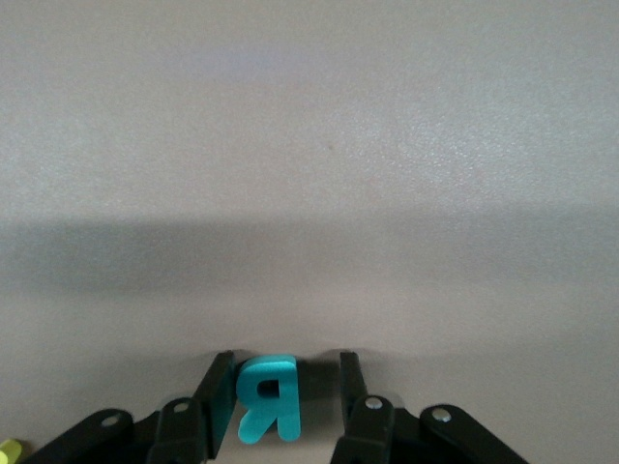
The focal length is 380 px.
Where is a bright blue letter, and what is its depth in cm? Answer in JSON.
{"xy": [274, 371], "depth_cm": 14.8}
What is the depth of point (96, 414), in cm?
10.7
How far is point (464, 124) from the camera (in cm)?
15.1
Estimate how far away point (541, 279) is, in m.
0.157
